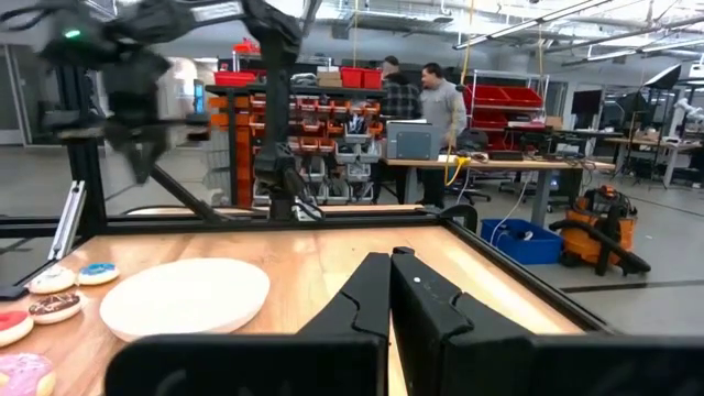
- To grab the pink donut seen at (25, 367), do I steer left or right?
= left
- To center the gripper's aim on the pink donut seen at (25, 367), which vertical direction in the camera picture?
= down
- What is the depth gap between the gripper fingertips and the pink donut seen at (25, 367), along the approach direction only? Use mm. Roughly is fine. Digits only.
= 139
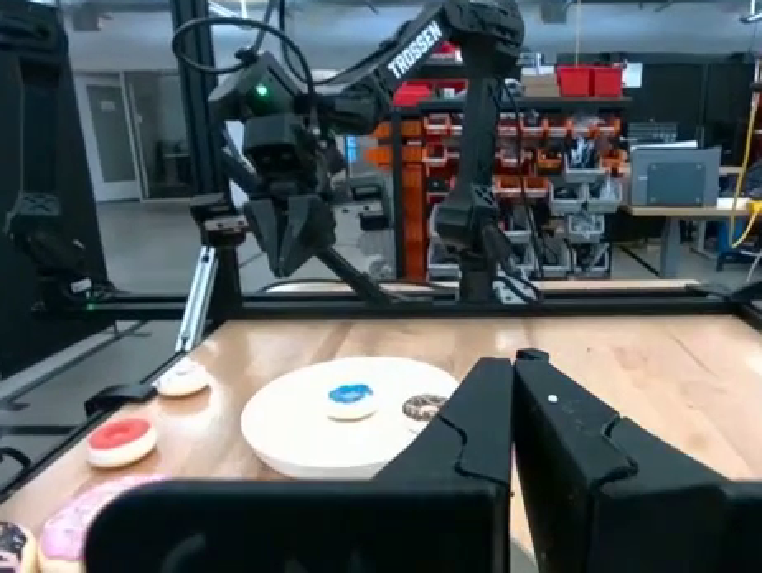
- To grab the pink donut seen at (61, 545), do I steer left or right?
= left
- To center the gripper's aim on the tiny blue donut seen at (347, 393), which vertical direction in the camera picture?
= down
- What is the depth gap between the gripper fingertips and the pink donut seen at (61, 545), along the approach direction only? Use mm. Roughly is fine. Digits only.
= 136
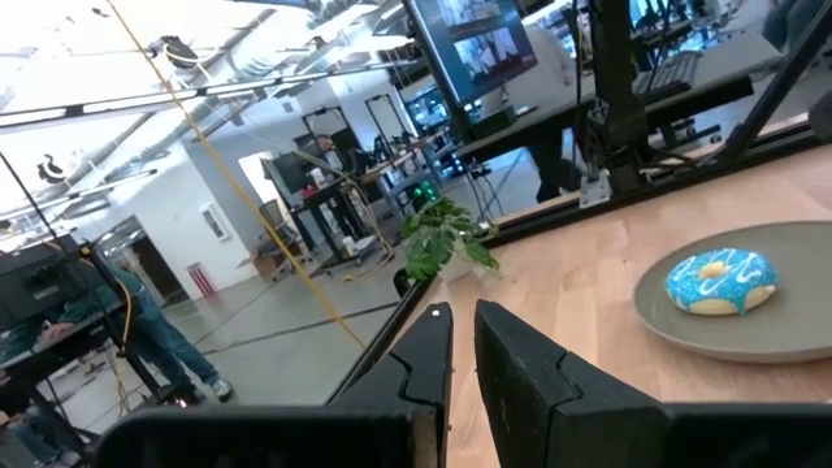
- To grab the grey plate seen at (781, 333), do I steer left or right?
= right
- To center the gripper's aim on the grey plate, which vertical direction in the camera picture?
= down
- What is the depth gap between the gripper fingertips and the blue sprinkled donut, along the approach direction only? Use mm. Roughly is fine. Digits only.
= 233
